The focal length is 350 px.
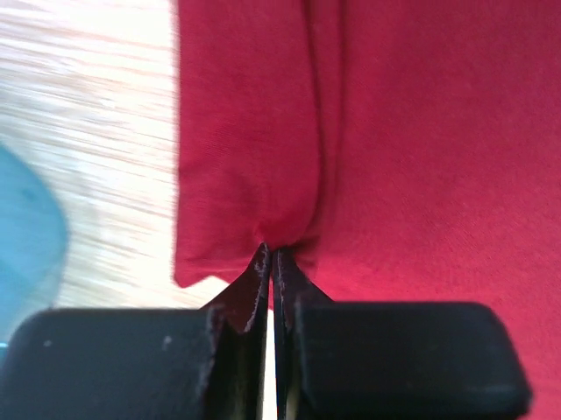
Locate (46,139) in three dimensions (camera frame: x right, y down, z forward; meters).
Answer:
(-0.114, -0.035, 0.165)

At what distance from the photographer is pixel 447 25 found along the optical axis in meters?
0.093

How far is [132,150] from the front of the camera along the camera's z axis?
0.503ft

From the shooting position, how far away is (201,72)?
122 millimetres

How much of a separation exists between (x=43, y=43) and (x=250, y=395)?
5.94 inches

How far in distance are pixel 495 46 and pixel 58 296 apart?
30.8 centimetres

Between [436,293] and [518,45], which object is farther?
[436,293]

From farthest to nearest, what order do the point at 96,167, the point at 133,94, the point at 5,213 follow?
the point at 5,213 → the point at 96,167 → the point at 133,94

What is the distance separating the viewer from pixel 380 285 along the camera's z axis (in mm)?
160

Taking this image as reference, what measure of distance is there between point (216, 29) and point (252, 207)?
7.0cm

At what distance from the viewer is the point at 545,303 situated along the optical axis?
0.140 metres

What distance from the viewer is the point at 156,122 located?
140 mm

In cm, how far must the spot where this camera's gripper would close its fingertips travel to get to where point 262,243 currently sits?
0.7

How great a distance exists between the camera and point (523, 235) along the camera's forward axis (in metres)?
0.125

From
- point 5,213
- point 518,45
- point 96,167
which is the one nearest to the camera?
point 518,45

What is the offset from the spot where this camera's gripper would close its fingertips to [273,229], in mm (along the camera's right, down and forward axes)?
(0, -10, 3)

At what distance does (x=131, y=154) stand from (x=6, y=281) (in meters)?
0.210

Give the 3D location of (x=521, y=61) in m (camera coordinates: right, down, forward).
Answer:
(0.065, -0.041, 0.092)

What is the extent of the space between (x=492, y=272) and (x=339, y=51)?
106mm

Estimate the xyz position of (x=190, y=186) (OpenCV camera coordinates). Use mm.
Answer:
(-40, -11, 152)

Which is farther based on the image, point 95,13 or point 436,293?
point 436,293

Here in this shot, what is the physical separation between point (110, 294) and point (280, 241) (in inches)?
5.91

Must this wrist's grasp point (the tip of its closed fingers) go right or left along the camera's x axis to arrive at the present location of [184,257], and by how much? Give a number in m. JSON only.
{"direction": "left", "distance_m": 0.046}

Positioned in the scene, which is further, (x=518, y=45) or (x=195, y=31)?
(x=195, y=31)

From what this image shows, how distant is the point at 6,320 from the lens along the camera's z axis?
1.068ft

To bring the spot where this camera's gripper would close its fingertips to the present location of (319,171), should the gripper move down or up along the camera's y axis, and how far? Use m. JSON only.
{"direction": "up", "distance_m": 0.034}

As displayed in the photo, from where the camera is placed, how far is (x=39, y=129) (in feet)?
0.532
